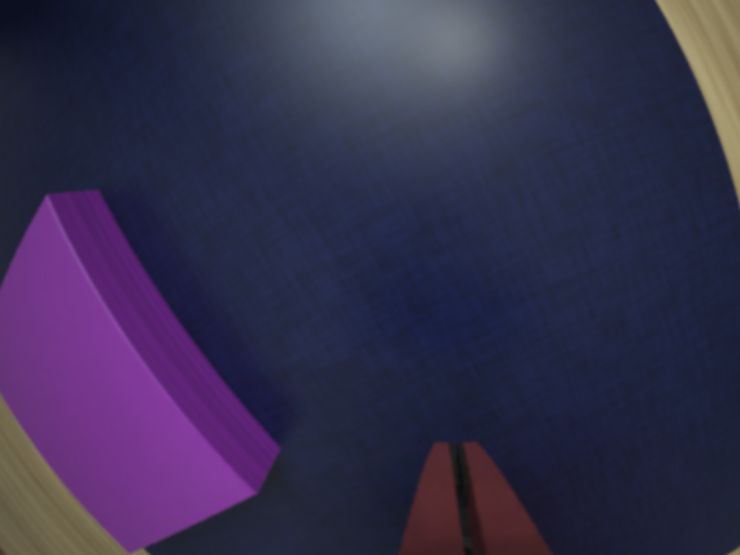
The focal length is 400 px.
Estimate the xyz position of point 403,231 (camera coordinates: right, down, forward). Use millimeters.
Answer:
(10, -14, 120)

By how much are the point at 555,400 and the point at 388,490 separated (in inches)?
2.89

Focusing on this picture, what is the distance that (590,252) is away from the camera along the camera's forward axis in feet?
0.370

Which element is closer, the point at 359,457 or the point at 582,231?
the point at 582,231

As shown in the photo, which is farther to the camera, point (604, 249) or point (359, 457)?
point (359, 457)

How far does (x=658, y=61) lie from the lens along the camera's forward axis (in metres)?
0.096

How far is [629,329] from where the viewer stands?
115 millimetres

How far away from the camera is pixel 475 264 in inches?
4.69

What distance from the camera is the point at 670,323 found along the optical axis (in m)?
0.112

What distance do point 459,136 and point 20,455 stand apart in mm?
318

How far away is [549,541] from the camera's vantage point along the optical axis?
0.450 ft

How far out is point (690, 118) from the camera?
0.321 ft

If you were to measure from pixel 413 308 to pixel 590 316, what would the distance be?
0.194ft

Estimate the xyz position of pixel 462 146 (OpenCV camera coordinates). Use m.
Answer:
(0.026, -0.040, 0.113)

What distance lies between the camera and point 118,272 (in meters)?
0.121

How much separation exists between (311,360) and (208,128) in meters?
0.087
